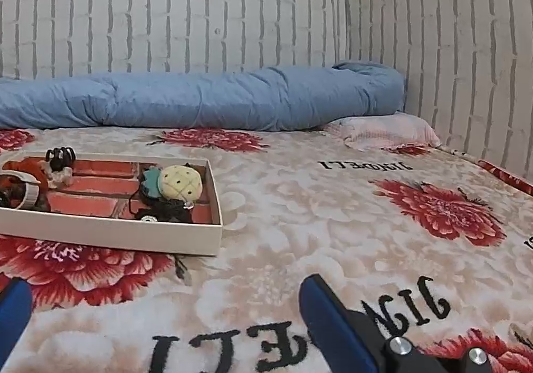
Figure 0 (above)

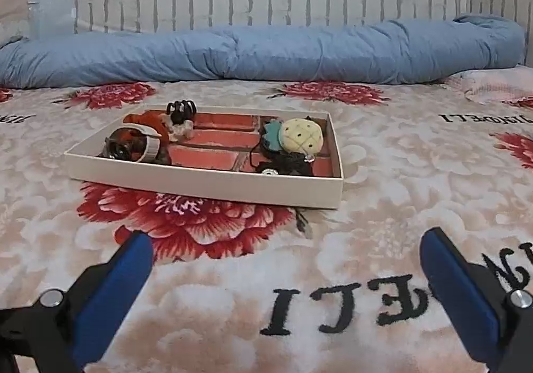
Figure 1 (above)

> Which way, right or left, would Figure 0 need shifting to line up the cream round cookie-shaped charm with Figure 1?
right
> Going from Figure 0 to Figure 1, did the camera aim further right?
no
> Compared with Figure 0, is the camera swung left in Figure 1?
yes
